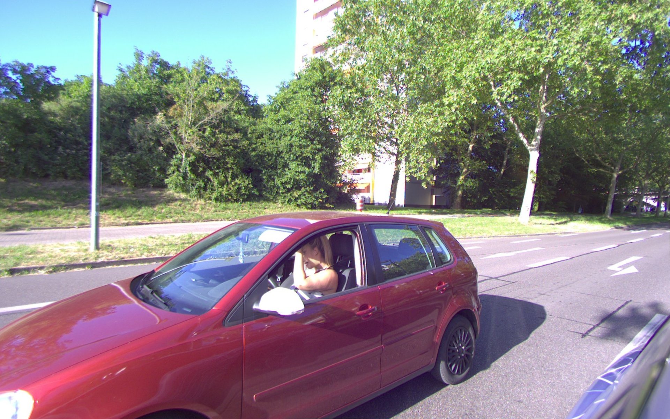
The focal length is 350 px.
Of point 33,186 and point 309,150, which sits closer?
point 33,186

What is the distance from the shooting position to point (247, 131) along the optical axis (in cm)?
2257

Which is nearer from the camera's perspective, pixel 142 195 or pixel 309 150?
pixel 142 195

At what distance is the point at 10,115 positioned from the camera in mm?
16132

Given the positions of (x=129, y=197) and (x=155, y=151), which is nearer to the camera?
(x=129, y=197)

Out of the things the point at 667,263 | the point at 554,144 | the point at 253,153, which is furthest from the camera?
the point at 554,144

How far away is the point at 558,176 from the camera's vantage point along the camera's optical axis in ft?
141

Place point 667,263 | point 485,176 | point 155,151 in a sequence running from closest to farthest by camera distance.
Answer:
point 667,263 < point 155,151 < point 485,176

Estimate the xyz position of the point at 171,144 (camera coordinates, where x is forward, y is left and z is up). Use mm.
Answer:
(20628, 9496, 3520)

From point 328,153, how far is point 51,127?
1533 centimetres

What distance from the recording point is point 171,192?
19.0 meters

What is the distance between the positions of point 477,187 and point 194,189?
30.7 m

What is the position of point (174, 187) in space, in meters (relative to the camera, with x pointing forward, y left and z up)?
(18.97, 8.54, 0.97)

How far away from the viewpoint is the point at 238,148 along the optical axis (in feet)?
68.6

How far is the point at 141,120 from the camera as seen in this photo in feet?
68.0

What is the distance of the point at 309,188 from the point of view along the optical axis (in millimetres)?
22629

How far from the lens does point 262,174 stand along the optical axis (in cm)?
2231

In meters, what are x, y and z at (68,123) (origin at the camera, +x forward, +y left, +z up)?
(18.70, 14.16, 4.28)

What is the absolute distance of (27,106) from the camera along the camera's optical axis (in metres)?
16.4

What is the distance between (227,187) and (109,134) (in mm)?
7117

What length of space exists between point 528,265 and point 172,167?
17211 mm

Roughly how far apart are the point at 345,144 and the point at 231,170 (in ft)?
24.3

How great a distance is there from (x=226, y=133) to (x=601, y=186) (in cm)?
6121
